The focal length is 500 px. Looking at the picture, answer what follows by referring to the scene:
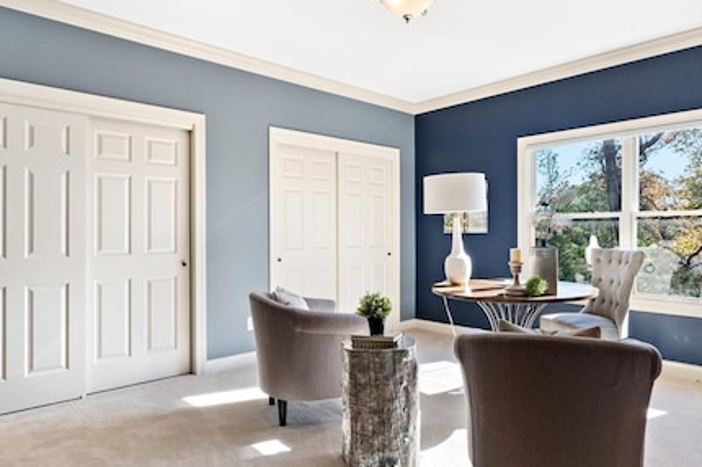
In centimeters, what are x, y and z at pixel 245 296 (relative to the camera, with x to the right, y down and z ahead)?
(-90, 54, 431)

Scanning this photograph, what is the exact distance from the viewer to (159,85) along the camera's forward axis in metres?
3.84

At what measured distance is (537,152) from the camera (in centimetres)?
478

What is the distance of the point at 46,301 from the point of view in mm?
3341

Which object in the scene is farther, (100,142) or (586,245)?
(586,245)

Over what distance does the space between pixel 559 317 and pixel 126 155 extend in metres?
3.40

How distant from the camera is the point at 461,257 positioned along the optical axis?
11.3 ft

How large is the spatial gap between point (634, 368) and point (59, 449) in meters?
2.74

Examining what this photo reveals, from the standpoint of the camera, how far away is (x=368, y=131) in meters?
5.31

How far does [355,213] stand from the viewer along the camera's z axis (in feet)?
17.2

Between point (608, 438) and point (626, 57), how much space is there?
11.4 feet

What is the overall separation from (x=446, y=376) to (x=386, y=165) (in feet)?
8.36

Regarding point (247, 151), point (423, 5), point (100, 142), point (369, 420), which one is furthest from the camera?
point (247, 151)

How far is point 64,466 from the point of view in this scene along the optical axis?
2.46 m

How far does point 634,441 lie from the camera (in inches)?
66.4

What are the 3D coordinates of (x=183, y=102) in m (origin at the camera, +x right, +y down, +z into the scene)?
(-1.30, -1.03, 3.96)

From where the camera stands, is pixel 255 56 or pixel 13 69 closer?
pixel 13 69

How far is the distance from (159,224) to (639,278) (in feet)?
12.8

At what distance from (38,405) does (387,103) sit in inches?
163

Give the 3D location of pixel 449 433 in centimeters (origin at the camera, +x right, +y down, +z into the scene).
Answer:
(56, 112, 278)

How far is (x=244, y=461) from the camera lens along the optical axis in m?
2.47

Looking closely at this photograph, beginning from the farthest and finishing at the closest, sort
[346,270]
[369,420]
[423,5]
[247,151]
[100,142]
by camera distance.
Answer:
[346,270]
[247,151]
[100,142]
[423,5]
[369,420]

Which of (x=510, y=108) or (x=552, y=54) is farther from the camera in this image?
(x=510, y=108)
